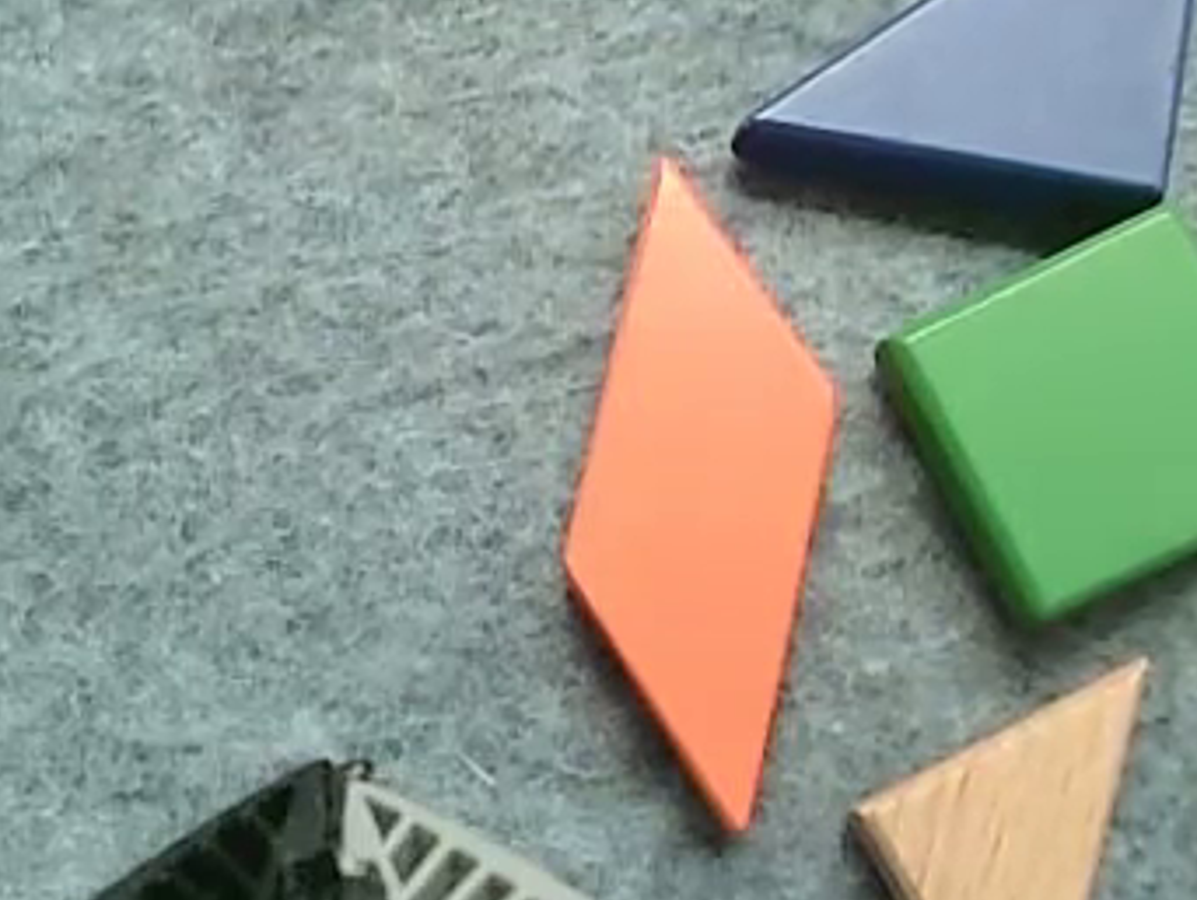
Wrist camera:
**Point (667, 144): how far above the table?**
about 0 millimetres

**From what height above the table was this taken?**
about 179 millimetres

